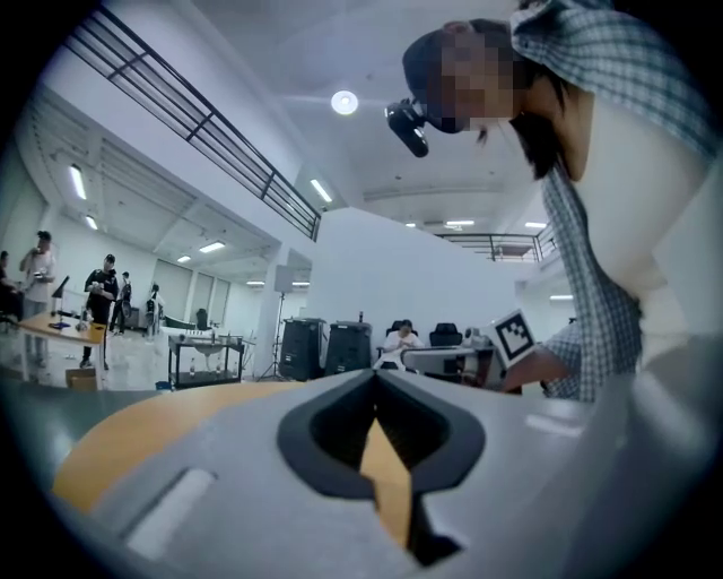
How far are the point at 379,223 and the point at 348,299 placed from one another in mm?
1530

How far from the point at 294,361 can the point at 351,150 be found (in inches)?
188.34

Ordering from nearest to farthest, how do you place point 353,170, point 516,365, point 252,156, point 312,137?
point 516,365
point 252,156
point 312,137
point 353,170

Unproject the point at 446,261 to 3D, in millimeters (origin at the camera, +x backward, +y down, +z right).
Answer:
(-2580, -422, 1305)

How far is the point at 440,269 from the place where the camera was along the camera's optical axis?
2583mm

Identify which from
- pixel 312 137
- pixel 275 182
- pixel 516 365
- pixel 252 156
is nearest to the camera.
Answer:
pixel 516 365

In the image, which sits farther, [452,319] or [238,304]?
[238,304]

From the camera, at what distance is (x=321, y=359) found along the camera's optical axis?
2423 mm

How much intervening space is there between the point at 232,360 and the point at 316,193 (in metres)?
4.991

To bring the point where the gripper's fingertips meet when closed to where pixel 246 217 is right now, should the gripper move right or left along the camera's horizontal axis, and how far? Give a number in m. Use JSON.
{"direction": "left", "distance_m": 1.634}

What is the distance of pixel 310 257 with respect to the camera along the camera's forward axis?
3.331 meters

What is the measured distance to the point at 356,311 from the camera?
110.06 inches

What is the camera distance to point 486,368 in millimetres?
178

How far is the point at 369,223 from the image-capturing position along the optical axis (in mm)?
3160

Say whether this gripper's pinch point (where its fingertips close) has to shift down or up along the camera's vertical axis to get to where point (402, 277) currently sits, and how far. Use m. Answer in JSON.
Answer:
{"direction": "up", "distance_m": 0.221}

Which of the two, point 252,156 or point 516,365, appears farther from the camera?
point 252,156

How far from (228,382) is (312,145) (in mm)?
4565

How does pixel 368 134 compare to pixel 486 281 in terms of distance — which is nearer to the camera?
pixel 486 281

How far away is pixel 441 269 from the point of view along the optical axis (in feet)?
8.453

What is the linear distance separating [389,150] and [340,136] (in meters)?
1.255

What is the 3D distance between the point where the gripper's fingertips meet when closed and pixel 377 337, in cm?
258.1

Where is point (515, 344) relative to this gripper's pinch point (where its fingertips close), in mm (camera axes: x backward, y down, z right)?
(-61, 19, 184)

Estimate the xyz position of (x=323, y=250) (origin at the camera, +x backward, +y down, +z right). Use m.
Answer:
(-3.323, -0.753, -0.842)

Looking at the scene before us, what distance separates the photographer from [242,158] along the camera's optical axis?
1.842 metres

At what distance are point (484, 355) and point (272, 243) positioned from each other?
10.537ft

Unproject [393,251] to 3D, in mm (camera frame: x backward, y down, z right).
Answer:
(-2878, -627, 483)

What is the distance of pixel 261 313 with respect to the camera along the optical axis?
2.346 metres
